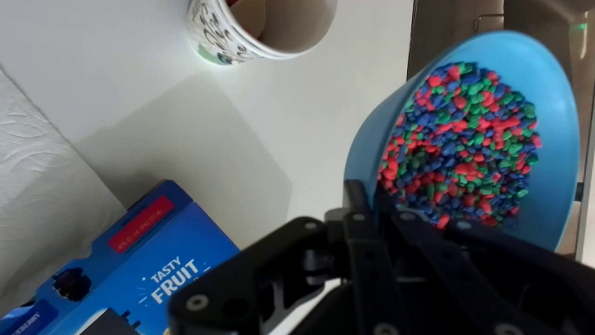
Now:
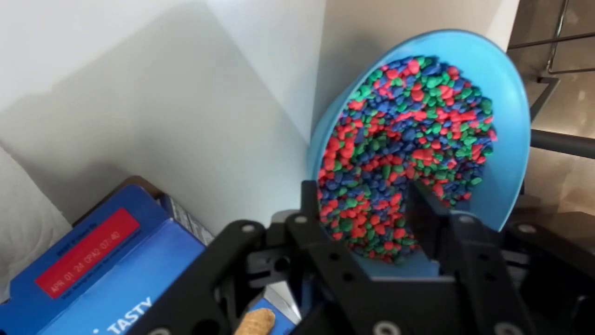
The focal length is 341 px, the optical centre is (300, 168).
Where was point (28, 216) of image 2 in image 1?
[97, 205]
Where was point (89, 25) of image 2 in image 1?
[141, 87]
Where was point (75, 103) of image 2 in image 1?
[129, 134]
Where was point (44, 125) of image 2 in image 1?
[110, 147]
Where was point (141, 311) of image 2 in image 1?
[173, 266]
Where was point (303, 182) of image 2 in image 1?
moved
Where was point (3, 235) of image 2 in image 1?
[80, 218]
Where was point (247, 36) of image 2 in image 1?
[235, 93]
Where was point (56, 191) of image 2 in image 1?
[113, 191]
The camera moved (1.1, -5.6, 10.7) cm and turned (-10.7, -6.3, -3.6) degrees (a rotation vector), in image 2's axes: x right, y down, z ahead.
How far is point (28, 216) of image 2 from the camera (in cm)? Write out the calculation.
Same point in image 1: (97, 205)
Lens distortion: small
Corrected for the turn = (97, 205) rotated by (10.7, 6.3, 3.6) degrees = (145, 130)
Shift in x = 145 - 28 = 117 px
Pixels from centre = 145 - 300 = -155 px
Depth = (focal length × move right - pixels from centre × move ahead) / shift = (341 × 1.1 - (-155) × 10.7) / 117 = (375.1 - (-1658.5)) / 117 = 2033.6 / 117 = 17.4 cm
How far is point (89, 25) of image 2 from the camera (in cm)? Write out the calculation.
Same point in image 1: (141, 87)
Lens distortion: small
Corrected for the turn = (141, 87) rotated by (10.7, 6.3, 3.6) degrees = (183, 12)
Shift in x = 183 - 89 = 94 px
Pixels from centre = 183 - 300 = -117 px
Depth = (focal length × move right - pixels from centre × move ahead) / shift = (341 × 1.1 - (-117) × 10.7) / 94 = (375.1 - (-1251.9)) / 94 = 1627 / 94 = 17.3 cm
